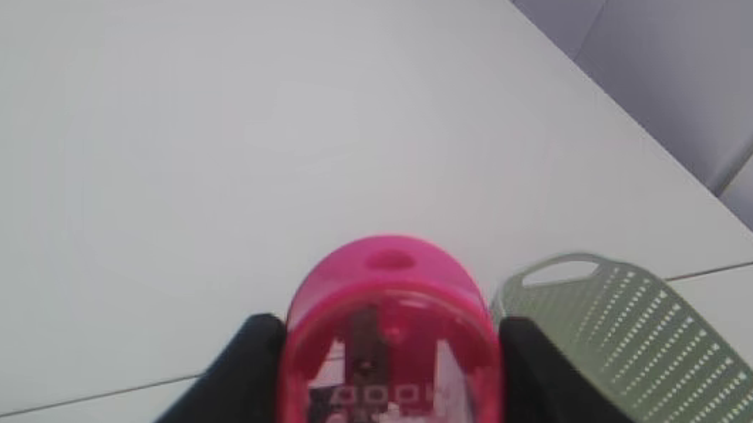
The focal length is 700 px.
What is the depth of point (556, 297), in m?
0.474
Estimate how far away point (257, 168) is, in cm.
56.5
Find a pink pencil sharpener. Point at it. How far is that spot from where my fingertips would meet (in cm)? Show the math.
Where the fingertips would meet: pixel (390, 367), depth ~ 12.0 cm
Pink pencil sharpener: pixel (391, 406), depth ~ 10.8 cm
Forward = object depth - fingertip depth = 10.8 - 12.0 = -1.2 cm
Right of the fingertips ~ 0.0 cm
Down from the fingertips ~ 0.3 cm
Total distance = sqrt(forward**2 + right**2 + down**2) = sqrt((-1.2)**2 + 0.0**2 + 0.3**2) = 1.2 cm
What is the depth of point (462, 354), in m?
0.106
